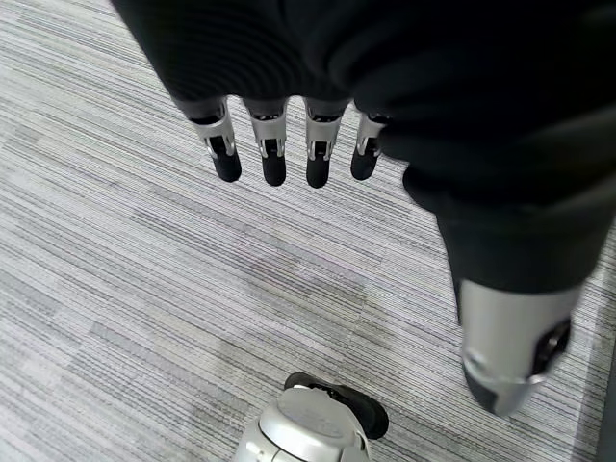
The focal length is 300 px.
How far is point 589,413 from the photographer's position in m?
0.541

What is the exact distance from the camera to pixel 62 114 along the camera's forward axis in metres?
0.741

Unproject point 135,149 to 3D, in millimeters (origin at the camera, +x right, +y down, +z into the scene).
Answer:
(-424, -230, 707)

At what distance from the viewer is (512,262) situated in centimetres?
6.3

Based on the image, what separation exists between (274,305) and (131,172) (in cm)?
45.3

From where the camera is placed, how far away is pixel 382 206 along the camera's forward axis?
65.6cm

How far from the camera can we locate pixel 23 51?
0.807 meters

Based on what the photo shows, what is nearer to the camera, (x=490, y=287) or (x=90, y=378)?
(x=490, y=287)

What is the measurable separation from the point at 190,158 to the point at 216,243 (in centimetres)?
22.3

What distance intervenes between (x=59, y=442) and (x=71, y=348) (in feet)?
0.521

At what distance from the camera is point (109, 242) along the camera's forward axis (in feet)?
2.097

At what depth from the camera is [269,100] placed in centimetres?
8.6

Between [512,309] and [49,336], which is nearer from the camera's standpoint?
[512,309]

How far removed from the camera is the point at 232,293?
60.7cm

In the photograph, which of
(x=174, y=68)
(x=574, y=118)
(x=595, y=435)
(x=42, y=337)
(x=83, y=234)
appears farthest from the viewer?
(x=83, y=234)

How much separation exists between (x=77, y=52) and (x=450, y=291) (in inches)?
43.77

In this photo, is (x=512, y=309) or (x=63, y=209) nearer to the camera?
(x=512, y=309)

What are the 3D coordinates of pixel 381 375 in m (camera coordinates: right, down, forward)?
(0.120, 0.237, 0.560)

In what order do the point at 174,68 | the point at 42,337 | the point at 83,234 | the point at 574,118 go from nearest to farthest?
the point at 574,118 < the point at 174,68 < the point at 42,337 < the point at 83,234

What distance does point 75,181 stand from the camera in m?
0.683

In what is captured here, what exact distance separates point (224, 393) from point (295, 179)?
0.455 meters

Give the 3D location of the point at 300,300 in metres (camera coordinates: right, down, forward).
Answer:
(-0.031, 0.106, 0.601)

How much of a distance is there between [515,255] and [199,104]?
0.093 meters
